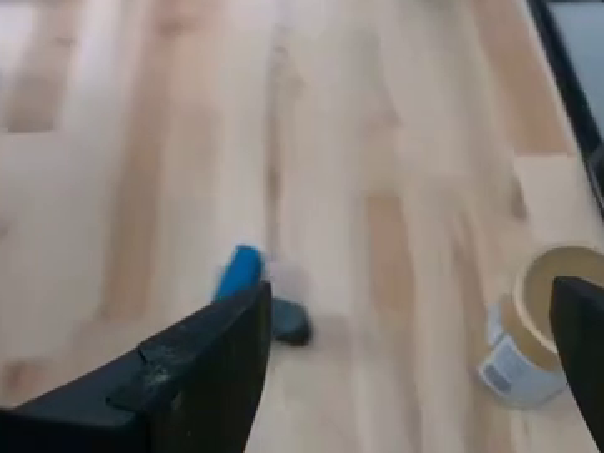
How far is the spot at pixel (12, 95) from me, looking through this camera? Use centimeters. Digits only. 46.3
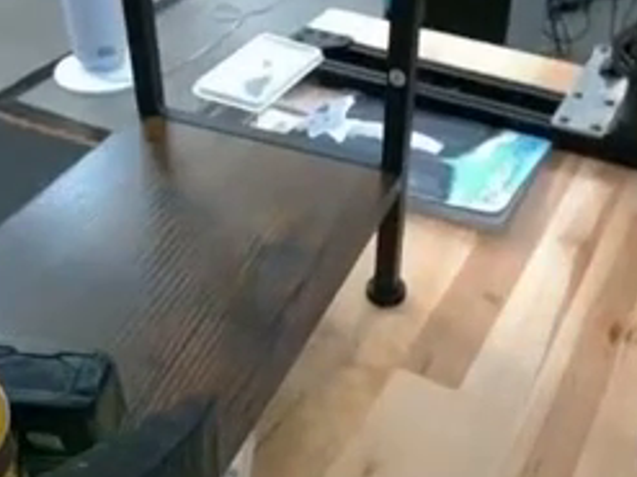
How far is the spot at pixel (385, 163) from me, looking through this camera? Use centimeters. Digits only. 54.8
